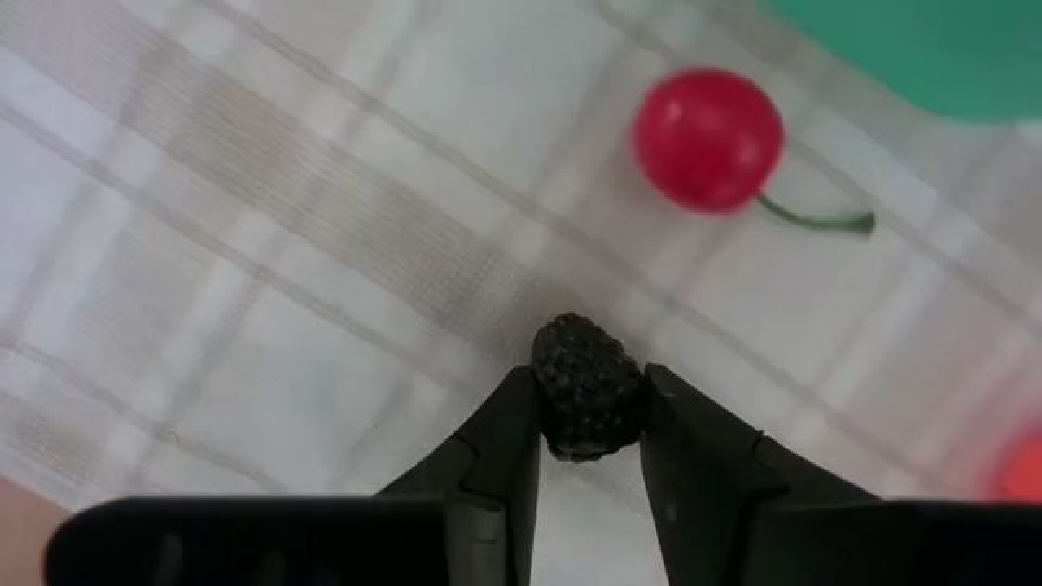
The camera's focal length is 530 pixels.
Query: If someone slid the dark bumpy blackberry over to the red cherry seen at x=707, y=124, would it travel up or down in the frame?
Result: Up
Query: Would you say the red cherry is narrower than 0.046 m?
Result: Yep
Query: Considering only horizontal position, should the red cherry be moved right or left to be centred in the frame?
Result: Left
